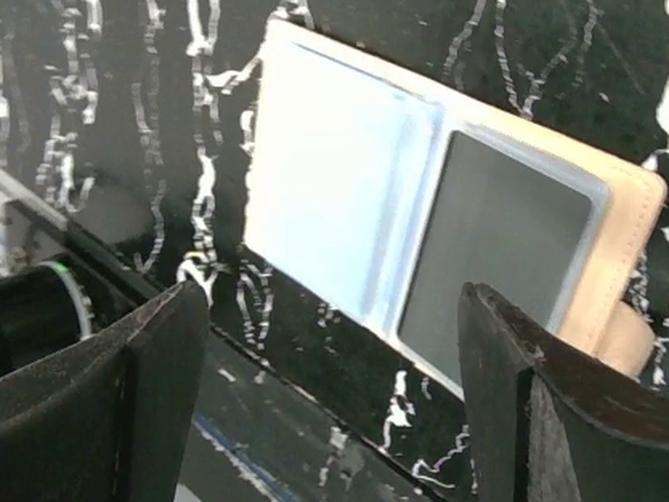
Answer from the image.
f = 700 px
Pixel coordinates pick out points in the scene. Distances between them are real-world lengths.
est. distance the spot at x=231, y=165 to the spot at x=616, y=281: 18 centimetres
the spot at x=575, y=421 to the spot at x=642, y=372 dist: 15 centimetres
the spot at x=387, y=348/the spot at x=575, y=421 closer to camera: the spot at x=575, y=421
